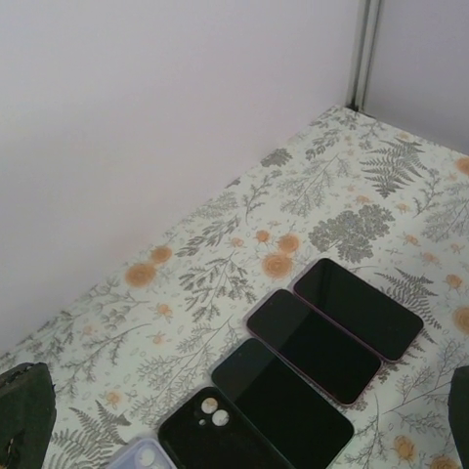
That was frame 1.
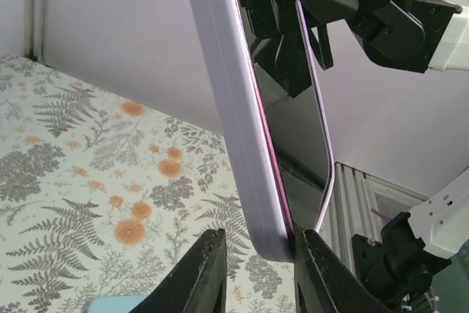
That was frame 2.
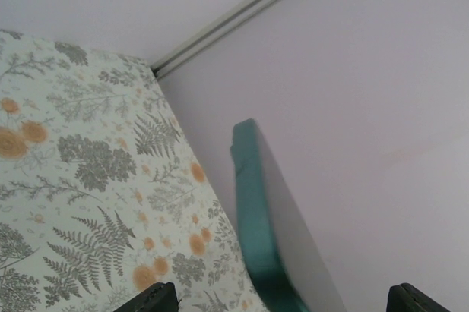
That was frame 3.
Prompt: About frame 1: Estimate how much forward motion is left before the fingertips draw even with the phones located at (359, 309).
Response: 34cm

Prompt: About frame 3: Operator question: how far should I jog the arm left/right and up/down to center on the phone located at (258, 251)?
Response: left: 1cm; up: 3cm

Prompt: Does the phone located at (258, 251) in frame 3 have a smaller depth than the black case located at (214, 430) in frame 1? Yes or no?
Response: yes

